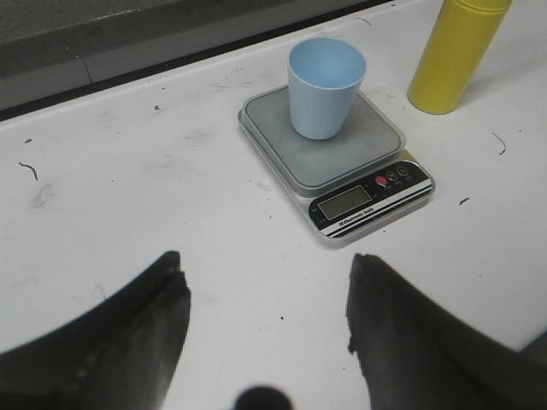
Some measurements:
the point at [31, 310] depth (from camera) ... 14.4 inches
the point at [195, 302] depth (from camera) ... 14.8 inches
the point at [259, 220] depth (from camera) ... 16.9 inches
